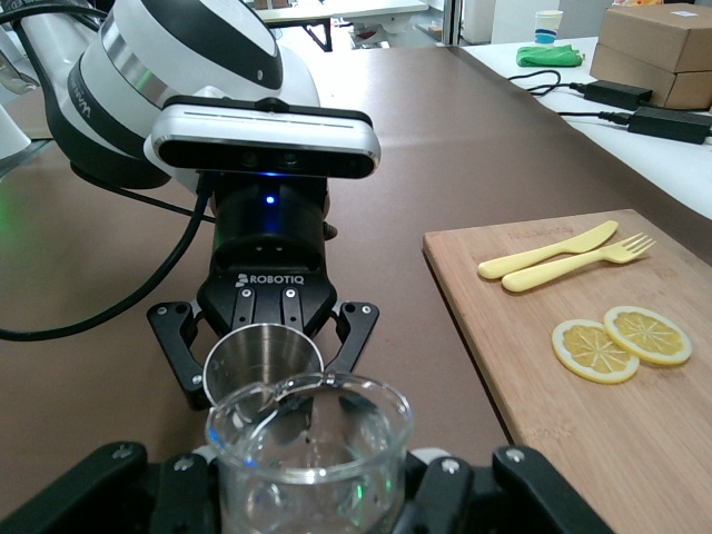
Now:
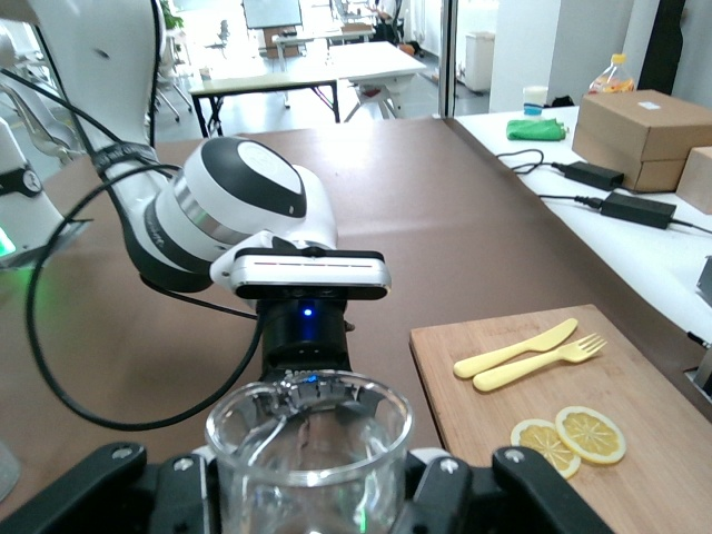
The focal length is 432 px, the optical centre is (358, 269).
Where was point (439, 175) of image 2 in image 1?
[446, 95]
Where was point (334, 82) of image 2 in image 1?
[327, 20]
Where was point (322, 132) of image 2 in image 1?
[315, 60]
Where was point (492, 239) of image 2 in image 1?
[509, 152]
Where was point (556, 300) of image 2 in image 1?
[587, 209]
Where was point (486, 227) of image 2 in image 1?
[502, 142]
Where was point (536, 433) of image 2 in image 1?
[582, 333]
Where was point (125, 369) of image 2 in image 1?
[88, 279]
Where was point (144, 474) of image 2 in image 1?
on the gripper
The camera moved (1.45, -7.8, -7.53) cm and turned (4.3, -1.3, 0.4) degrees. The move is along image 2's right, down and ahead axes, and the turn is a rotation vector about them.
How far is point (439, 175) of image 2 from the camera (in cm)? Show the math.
Same point in image 1: (446, 95)
Lens distortion: small
Without the rotation = (446, 95) rotated by (-4.3, 1.3, -0.4) degrees = (453, 130)
Shift in y = 130 - 175 = -45 px
Pixels from centre = 130 - 269 = -139 px
Depth = (focal length · move down - pixels from centre · move ahead) / shift = (432 · (-7.8) - (-139) · (-7.53)) / (-45) = (-3369.6 - 1046.67) / (-45) = -4416.27 / (-45) = 98.1 cm
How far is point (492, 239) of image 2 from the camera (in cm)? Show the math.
Same point in image 1: (509, 152)
Lens distortion: small
Without the rotation = (509, 152) rotated by (-4.3, 1.3, -0.4) degrees = (517, 184)
Shift in y = 184 - 239 = -55 px
Pixels from centre = 184 - 269 = -85 px
Depth = (focal length · move down - pixels from centre · move ahead) / shift = (432 · (-7.8) - (-85) · (-7.53)) / (-55) = (-3369.6 - 640.05) / (-55) = -4009.65 / (-55) = 72.9 cm
